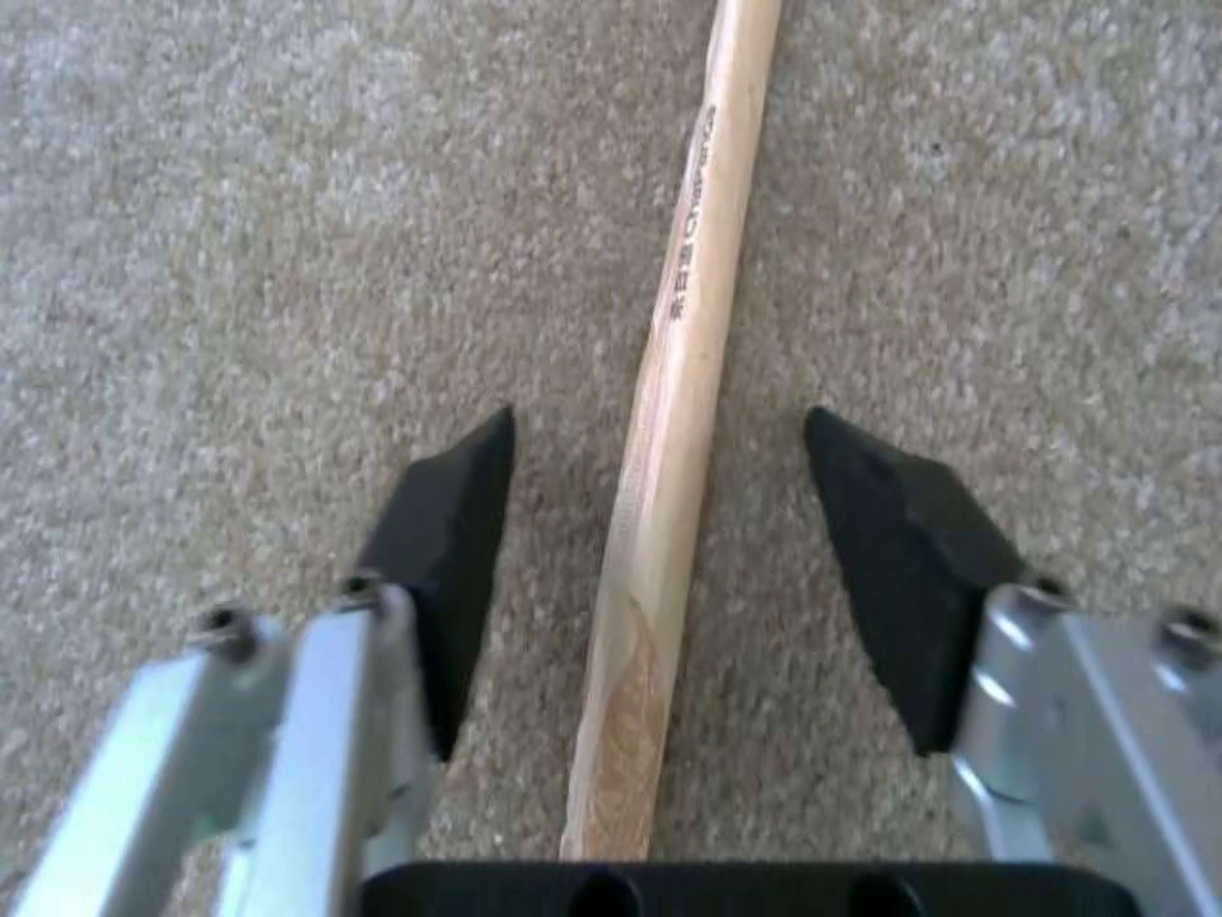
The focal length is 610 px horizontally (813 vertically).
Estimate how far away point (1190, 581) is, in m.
0.102
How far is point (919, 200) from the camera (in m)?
0.122
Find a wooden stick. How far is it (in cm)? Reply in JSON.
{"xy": [656, 517], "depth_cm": 10.7}
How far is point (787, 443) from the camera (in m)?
0.117
